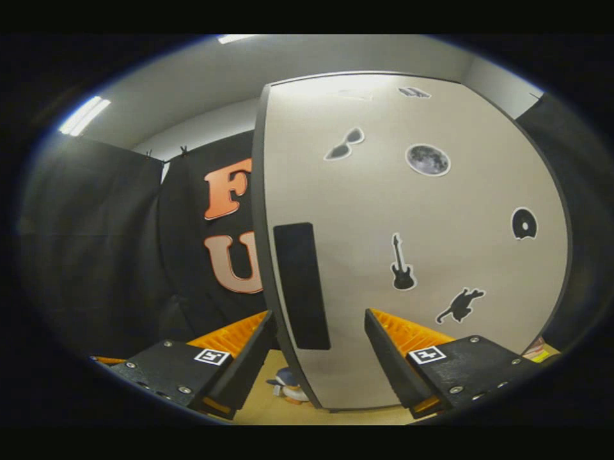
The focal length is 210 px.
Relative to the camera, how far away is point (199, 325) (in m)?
0.747

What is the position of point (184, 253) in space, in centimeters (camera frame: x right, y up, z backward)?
(-57.4, -11.9, -82.4)

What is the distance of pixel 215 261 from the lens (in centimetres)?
89.5

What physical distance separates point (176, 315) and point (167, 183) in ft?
2.615

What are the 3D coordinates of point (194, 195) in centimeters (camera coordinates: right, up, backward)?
(-59.1, 20.9, -94.2)

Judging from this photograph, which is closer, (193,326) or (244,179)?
(193,326)

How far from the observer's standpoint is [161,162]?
0.963 meters

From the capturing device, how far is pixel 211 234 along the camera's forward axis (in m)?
0.908

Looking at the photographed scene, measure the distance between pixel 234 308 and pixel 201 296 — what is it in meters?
0.183

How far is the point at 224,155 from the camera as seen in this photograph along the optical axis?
1004 mm

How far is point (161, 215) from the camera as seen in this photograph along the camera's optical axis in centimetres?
87.8

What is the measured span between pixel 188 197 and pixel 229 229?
0.317 m

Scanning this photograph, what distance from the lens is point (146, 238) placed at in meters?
0.827

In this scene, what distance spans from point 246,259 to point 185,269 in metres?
0.302

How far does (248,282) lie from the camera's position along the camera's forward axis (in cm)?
89.4

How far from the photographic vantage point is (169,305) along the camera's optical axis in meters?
0.763

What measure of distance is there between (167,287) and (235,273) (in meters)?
0.371

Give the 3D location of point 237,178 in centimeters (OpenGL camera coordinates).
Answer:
(-35.1, 29.4, -95.6)

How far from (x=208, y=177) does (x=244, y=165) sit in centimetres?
21.0
